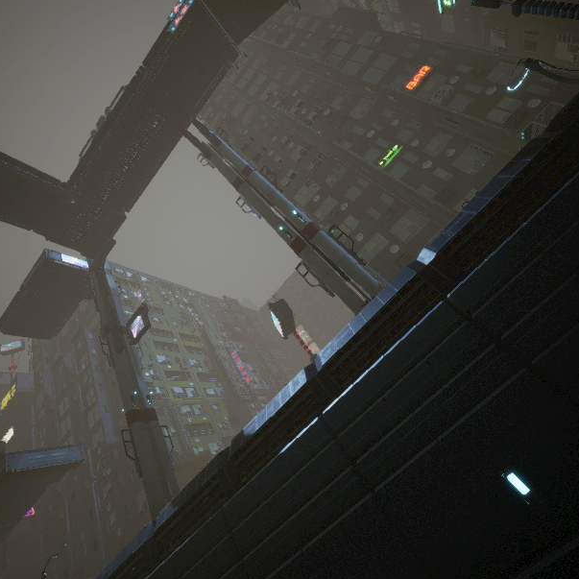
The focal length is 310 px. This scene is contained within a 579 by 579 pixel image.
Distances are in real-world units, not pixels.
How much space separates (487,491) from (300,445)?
5821 millimetres

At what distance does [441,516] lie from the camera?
876 cm

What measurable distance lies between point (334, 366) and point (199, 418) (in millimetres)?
36818

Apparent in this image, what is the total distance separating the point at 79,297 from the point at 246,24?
104 feet

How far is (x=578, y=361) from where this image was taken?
7947 mm

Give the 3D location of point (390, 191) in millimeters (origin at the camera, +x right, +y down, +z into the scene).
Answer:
(8134, -7905, 24976)

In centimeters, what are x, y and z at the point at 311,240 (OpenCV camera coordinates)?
(136, -304, 1920)

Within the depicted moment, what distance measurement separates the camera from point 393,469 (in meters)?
9.60

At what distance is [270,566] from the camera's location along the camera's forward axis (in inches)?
424

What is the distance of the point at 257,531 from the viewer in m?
11.4

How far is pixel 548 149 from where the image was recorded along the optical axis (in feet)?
32.9

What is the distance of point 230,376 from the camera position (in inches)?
2032

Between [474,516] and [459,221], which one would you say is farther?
[459,221]

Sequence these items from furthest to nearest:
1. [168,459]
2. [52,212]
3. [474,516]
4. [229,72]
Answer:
[229,72] > [52,212] > [168,459] > [474,516]

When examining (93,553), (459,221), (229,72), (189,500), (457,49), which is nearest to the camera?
(459,221)

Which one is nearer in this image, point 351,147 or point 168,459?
point 168,459

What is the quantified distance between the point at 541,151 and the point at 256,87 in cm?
3540

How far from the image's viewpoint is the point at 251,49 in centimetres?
4264

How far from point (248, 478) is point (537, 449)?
10.3 metres

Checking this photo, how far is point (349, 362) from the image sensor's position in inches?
459

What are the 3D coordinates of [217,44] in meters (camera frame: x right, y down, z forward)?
(-6.51, -22.04, 27.66)

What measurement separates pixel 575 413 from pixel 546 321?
2.37 m

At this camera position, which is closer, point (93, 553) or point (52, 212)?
point (52, 212)
